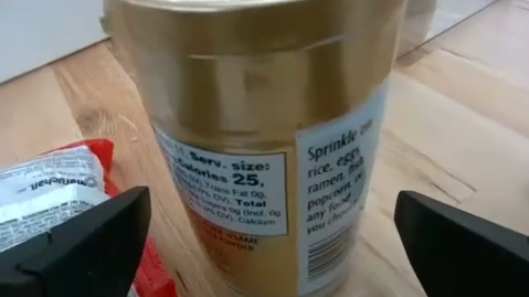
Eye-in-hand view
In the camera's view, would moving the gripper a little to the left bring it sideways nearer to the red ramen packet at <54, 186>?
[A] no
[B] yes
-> [B]
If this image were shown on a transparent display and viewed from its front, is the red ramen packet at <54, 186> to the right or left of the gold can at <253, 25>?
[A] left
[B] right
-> [A]
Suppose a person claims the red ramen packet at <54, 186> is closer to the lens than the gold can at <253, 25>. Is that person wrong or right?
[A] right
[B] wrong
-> [B]
